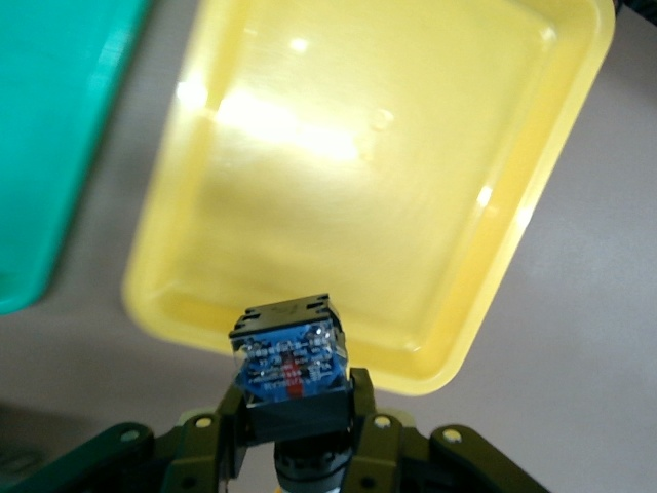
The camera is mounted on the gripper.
distant one of the button @ (290, 367), the spot at pixel (489, 349) = The spot at pixel (489, 349).
camera range to the spot at pixel (268, 164) = 28.9 cm.
the spot at pixel (312, 34) observed depth = 27.3 cm.
more distant of the spot at pixel (210, 27) / the spot at pixel (628, 41) = The spot at pixel (628, 41).
sensor-to-spot at pixel (193, 399) distance = 32.3 cm.
the spot at pixel (497, 42) observed depth = 29.8 cm.
